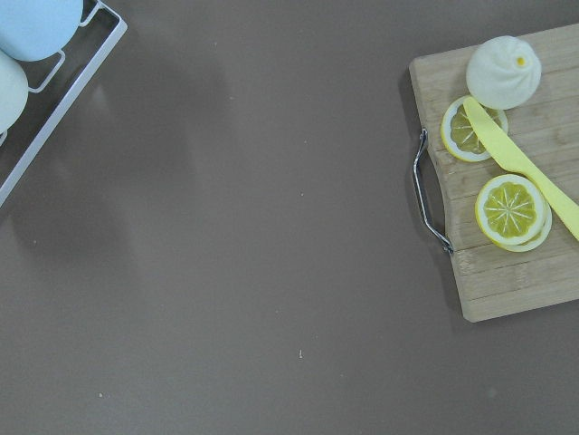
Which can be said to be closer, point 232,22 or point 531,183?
point 531,183

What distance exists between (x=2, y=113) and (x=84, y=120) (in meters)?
0.10

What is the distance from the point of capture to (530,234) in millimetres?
354

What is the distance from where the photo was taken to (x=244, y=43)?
15.30 inches

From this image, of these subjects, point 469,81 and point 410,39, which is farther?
point 410,39

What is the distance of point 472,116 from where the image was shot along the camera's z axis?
0.36m

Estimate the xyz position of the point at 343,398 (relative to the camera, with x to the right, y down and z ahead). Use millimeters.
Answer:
(49, 163, 385)

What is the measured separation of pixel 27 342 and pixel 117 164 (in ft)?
0.60

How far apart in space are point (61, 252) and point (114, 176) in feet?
0.28

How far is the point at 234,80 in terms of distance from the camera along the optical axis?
0.39m

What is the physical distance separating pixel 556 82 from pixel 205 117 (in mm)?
316

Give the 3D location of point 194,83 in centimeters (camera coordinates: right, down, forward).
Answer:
(-8.8, -12.6, 38.9)

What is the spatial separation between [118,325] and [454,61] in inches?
15.18

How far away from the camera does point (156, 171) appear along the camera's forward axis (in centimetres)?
38.9

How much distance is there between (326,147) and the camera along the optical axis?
387mm

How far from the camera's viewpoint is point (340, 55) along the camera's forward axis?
1.273ft

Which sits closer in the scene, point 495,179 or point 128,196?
point 495,179

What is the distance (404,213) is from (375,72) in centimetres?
13.3

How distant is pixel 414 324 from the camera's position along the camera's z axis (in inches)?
15.17

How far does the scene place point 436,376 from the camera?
385 mm

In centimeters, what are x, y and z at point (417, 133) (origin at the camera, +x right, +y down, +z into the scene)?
(11.7, -7.9, 38.7)
